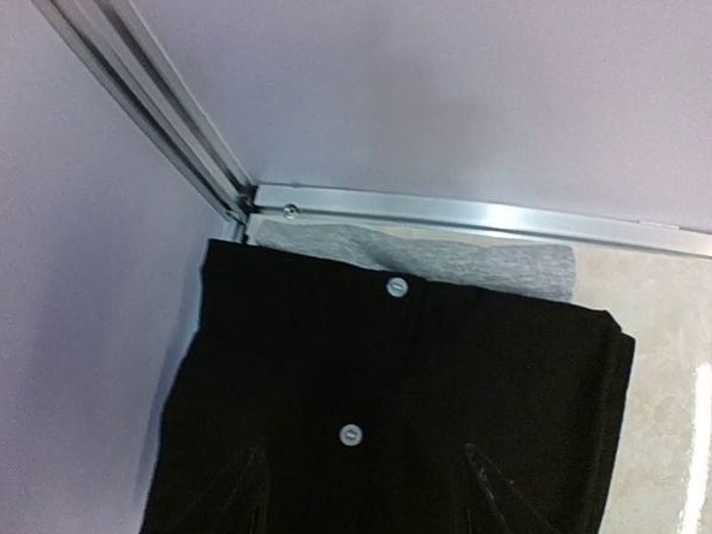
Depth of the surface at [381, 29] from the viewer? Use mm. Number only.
173
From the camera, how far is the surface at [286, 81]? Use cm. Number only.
21.9
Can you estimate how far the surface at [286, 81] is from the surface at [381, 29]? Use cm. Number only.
7.1
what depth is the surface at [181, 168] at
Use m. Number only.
0.292
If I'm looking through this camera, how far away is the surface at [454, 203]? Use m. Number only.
0.312
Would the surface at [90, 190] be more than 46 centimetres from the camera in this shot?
No.
